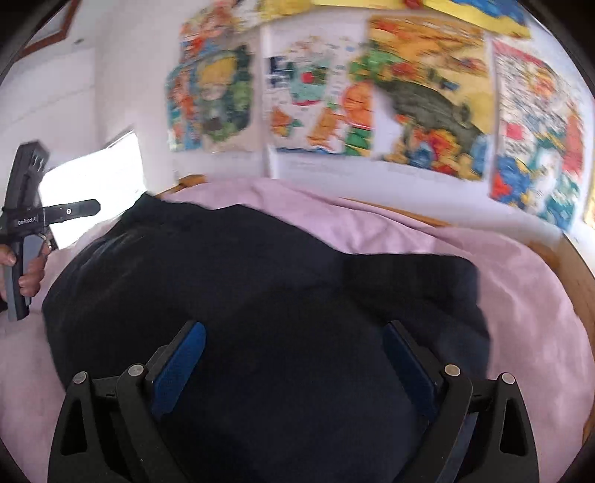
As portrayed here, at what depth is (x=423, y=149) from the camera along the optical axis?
0.364 m

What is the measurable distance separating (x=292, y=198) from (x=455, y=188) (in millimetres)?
342

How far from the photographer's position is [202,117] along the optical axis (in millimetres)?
605

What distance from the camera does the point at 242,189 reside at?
1.541 feet

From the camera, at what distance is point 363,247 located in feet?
1.099

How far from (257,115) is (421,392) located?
24.94 inches

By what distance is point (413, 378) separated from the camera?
0.244 ft

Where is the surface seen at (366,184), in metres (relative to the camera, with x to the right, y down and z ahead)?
(0.165, -0.159, 0.474)

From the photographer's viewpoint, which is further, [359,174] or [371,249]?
[359,174]

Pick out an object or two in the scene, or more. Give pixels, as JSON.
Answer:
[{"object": "bright window", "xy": [97, 186]}, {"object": "pink sheet", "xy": [521, 282]}]

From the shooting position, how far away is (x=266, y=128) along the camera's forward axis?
52.3 centimetres

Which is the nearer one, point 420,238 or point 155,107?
point 420,238

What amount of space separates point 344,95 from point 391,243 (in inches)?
13.03

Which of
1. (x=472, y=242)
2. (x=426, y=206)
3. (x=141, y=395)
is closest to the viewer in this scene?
(x=141, y=395)

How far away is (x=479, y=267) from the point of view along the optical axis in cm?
23.0

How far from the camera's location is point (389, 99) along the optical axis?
34.1cm

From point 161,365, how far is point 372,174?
496 mm

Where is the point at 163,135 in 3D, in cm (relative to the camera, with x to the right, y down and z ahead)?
(-54.4, -50.6, 74.7)
